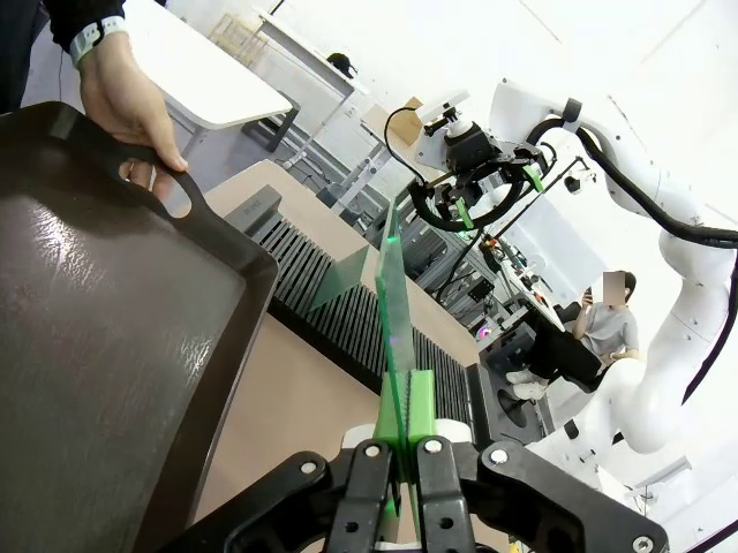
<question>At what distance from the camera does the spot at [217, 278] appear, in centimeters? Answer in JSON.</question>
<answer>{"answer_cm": 36.5}</answer>
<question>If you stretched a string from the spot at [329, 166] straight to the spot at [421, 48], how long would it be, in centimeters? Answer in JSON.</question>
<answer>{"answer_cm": 135.2}</answer>
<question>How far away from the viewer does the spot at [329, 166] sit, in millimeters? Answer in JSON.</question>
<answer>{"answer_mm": 3653}</answer>
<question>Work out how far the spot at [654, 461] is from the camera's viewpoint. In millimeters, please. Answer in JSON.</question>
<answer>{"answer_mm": 2237}</answer>
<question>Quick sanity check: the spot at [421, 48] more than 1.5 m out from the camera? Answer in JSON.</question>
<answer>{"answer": true}</answer>
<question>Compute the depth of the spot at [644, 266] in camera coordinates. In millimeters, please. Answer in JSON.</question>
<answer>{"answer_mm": 3120}</answer>
